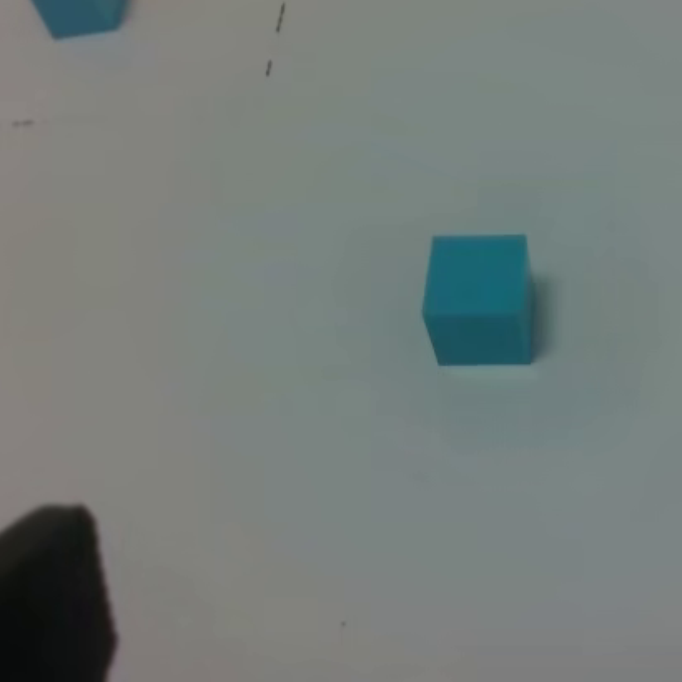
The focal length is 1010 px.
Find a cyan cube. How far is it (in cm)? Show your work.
Pixel: (479, 301)
Edges: (478, 237), (478, 365)
Apparent span = 365 − 237 = 128 px
Real span ≈ 5.5 cm
Distance = focal length × real span / apparent span = 1010 × 5.5 / 128 = 43.4 cm
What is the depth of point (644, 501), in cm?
39.3
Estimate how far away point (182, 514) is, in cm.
41.0
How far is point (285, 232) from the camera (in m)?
0.502
